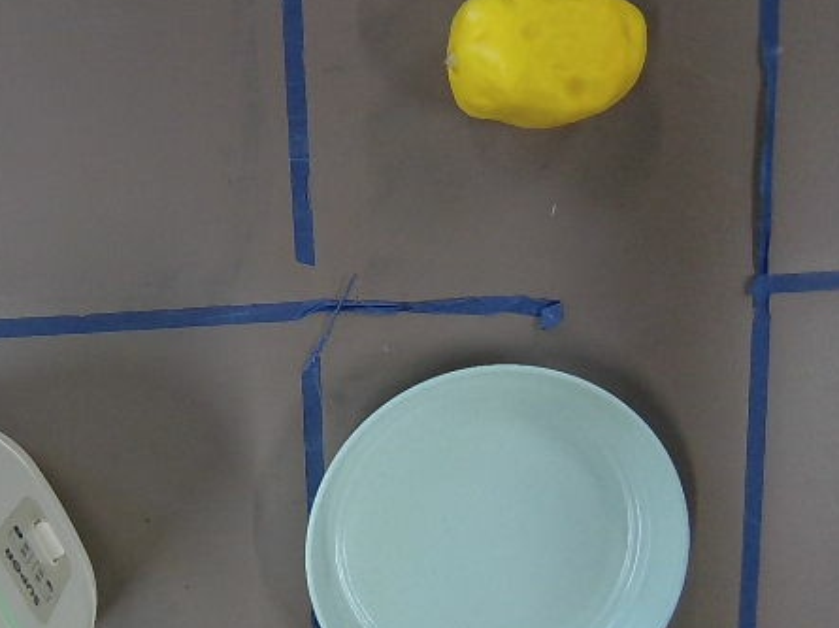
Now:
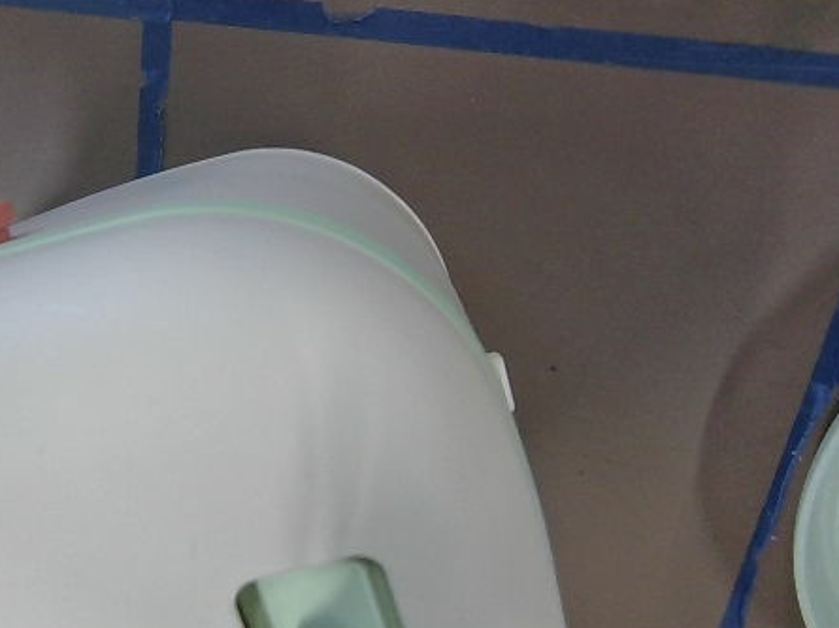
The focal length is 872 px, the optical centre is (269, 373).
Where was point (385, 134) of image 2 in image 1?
[0, 392]
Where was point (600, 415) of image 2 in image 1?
[186, 545]
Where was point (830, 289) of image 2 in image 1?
[296, 437]
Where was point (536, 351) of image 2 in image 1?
[133, 511]
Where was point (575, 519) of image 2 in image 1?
[193, 620]
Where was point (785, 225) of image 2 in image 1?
[256, 404]
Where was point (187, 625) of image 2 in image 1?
out of view
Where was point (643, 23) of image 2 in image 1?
[135, 305]
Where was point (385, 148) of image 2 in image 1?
[2, 400]
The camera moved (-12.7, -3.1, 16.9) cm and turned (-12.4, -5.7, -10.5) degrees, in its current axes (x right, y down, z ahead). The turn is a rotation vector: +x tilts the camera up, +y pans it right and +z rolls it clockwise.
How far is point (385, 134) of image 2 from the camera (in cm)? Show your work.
Same point in image 1: (0, 392)
Lens distortion: small
With the camera's turn undone = (0, 392) rotated by (12.4, 5.7, 10.5) degrees = (105, 162)
Parallax in x = 105 - 385 = -280 px
Pixels from centre = 105 - 269 = -164 px
Depth = (focal length * move right - pixels from centre * move ahead) / parallax = (872 * (-12.7) - (-164) * 16.9) / (-280) = (-11074.4 - (-2771.6)) / (-280) = -8302.8 / (-280) = 29.7 cm
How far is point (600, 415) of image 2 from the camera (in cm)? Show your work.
Same point in image 1: (186, 545)
Lens distortion: small
With the camera's turn undone = (186, 545) rotated by (12.4, 5.7, 10.5) degrees = (261, 345)
Parallax in x = 261 - 600 = -339 px
Pixels from centre = 261 - 269 = -8 px
Depth = (focal length * move right - pixels from centre * move ahead) / parallax = (872 * (-12.7) - (-8) * 16.9) / (-339) = (-11074.4 - (-135.2)) / (-339) = -10939.2 / (-339) = 32.3 cm
